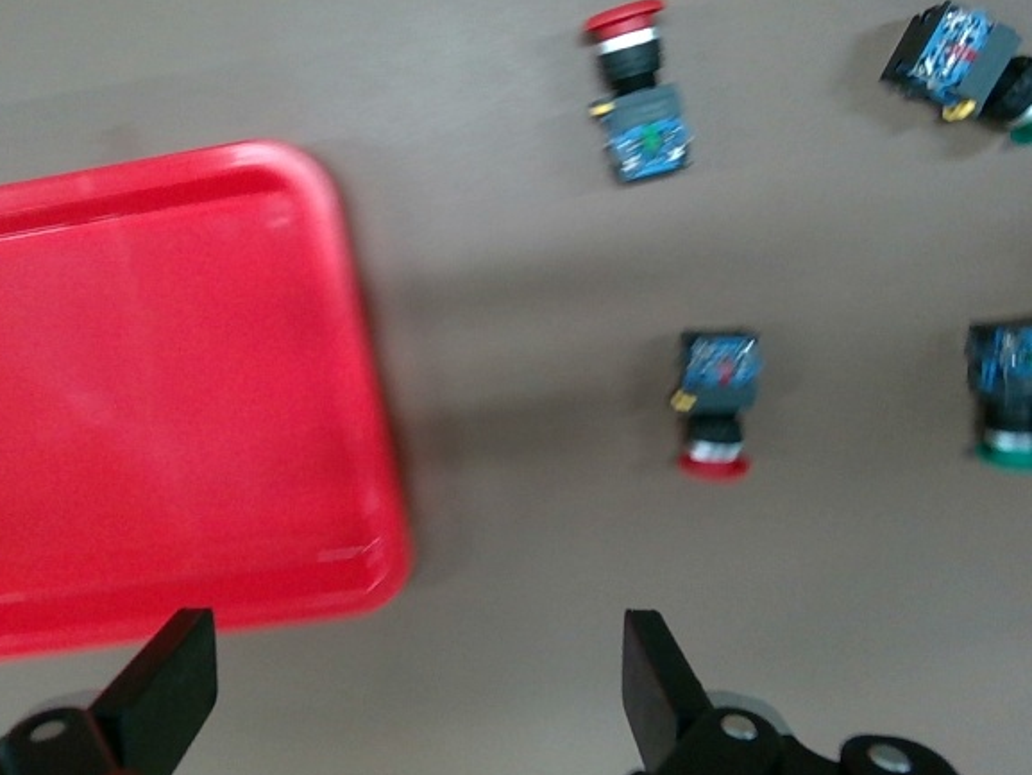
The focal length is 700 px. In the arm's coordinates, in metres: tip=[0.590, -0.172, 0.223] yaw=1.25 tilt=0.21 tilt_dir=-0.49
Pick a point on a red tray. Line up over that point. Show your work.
Red tray: pixel (135, 412)
Going straight down, the gripper lands at: (460, 355)
Offset right in the picture ≈ -0.187 m
Offset up in the picture ≈ -0.031 m
Picture right, in the arm's axes = (cos(yaw), sin(yaw)) = (cos(1.25), sin(1.25)) = (0.315, 0.949)
Picture up, in the arm's axes = (-sin(yaw), cos(yaw)) = (-0.949, 0.315)
Move = offset right × picture right + offset up × picture up = -0.187 × (0.315, 0.949) + (-0.031) × (-0.949, 0.315) = (-0.029, -0.187) m
New position = tip + move = (0.590, -0.172) + (-0.029, -0.187) = (0.561, -0.359) m
Length of the move = √((-0.029)² + (-0.187)²) = 0.189 m
Lined up before the move (within 0.02 m)? 0.189 ≥ 0.02, so no
